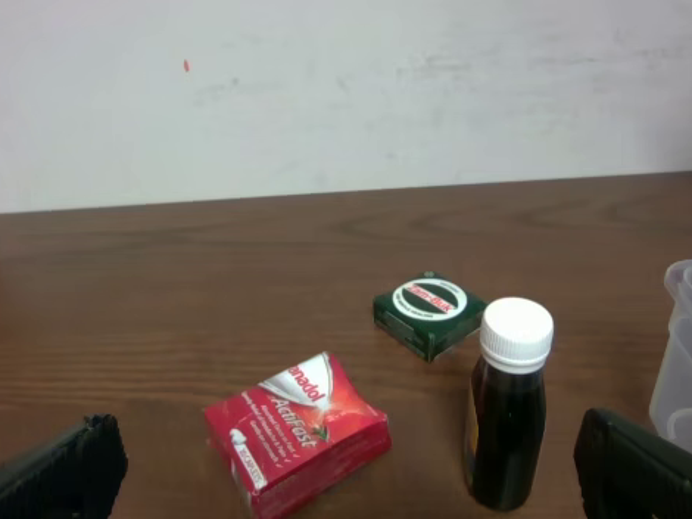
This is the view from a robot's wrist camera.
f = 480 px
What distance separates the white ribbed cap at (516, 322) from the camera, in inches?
Maybe 8.2 inches.
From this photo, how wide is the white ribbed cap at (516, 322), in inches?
1.1 inches, roughly.
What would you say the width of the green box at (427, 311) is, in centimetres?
6.4 centimetres, roughly.
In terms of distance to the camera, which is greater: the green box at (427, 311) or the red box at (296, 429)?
It's the green box.
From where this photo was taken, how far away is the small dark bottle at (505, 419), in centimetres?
21.8 centimetres or so.
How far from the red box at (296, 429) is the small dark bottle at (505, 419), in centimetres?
roughly 11.0 centimetres
